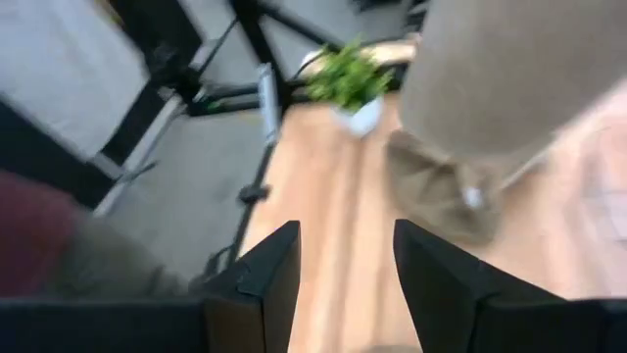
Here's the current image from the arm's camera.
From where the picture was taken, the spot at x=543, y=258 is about 0.37 m away.
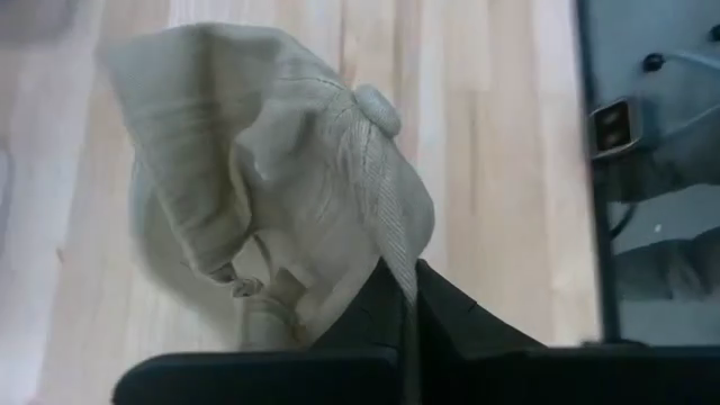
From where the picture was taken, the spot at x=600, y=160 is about 0.32 m away.
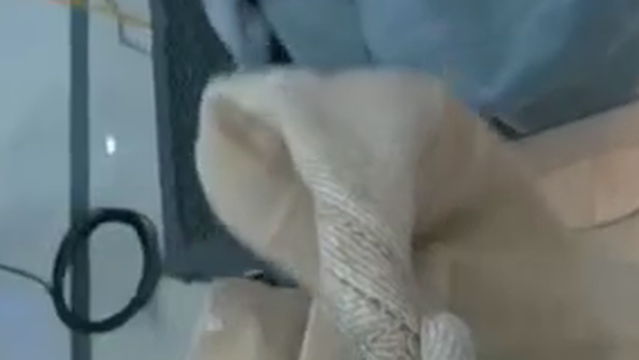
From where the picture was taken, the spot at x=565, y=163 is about 0.44 m away.
